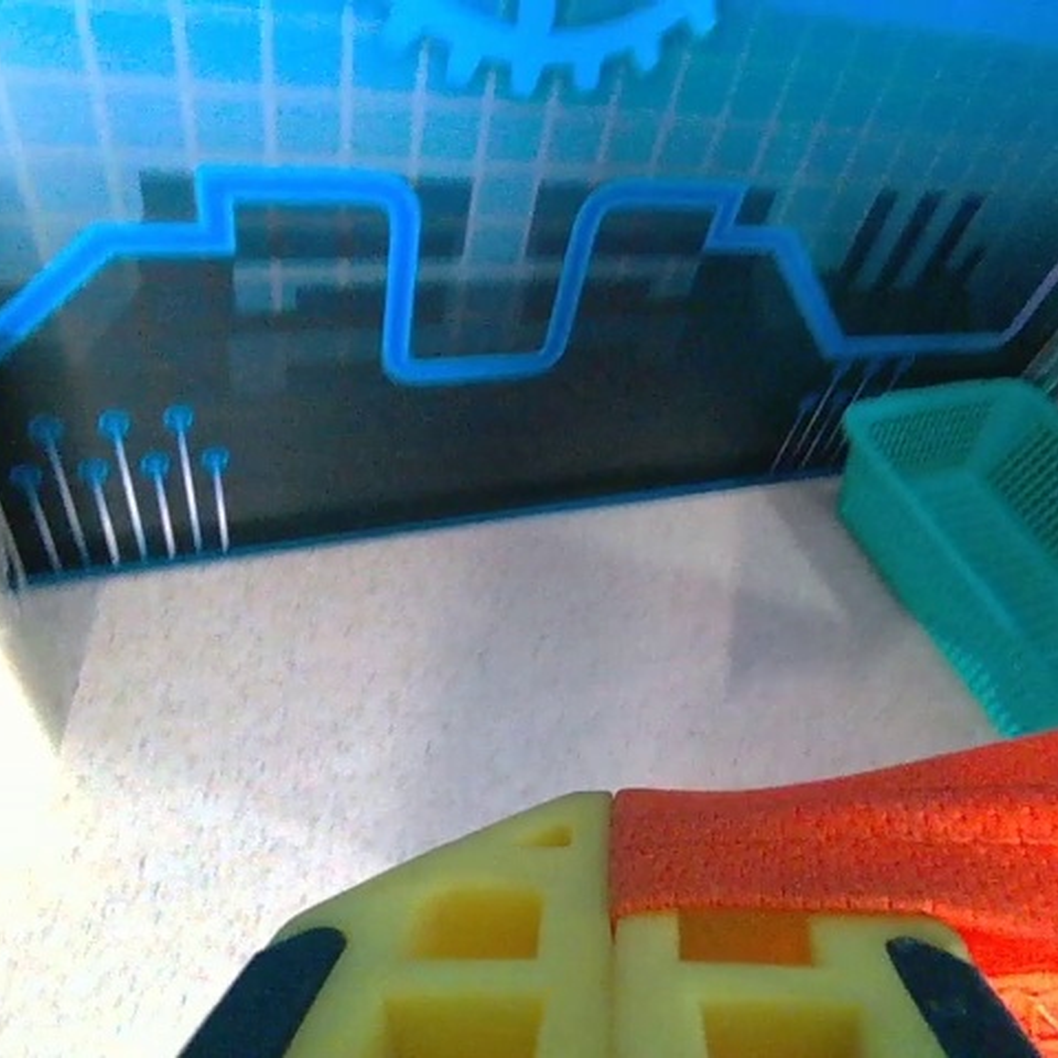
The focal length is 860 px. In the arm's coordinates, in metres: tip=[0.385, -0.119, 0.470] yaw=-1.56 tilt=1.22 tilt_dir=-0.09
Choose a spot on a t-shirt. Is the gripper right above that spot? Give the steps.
T-shirt: pixel (997, 849)
Where the gripper would land: below the picture
Offset right in the picture ≈ 0.030 m
Offset up in the picture ≈ -0.006 m (measured in the arm's xy plane; from this camera angle, the point appears above the landing spot)
Picture right, in the arm's axes = (cos(yaw), sin(yaw)) = (cos(-1.56), sin(-1.56)) = (0.011, -1.000)
Picture up, in the arm's axes = (-sin(yaw), cos(yaw)) = (1.000, 0.011)
Move = offset right × picture right + offset up × picture up = 0.030 × (0.011, -1.000) + (-0.006) × (1.000, 0.011) = (-0.006, -0.030) m
Goal = tip + move = (0.385, -0.119) + (-0.006, -0.030) = (0.379, -0.149) m
Length of the move = √((-0.006)² + (-0.030)²) = 0.031 m
Lined up (within 0.02 m)? 0.031 ≥ 0.02, so no
